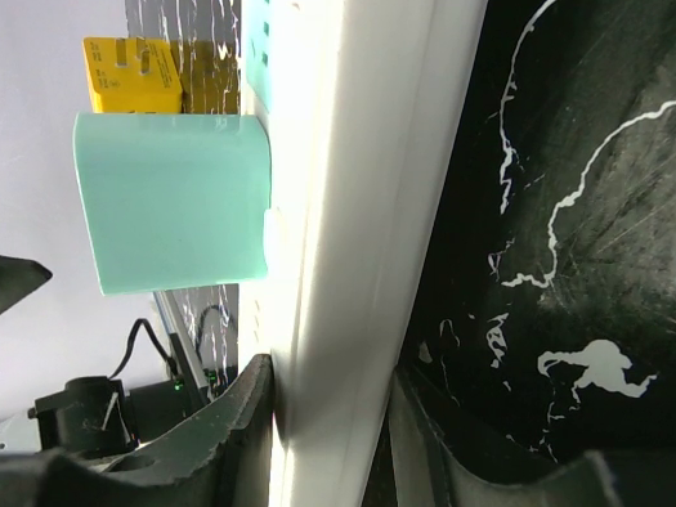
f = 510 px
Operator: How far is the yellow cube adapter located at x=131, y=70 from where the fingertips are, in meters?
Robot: approx. 0.310 meters
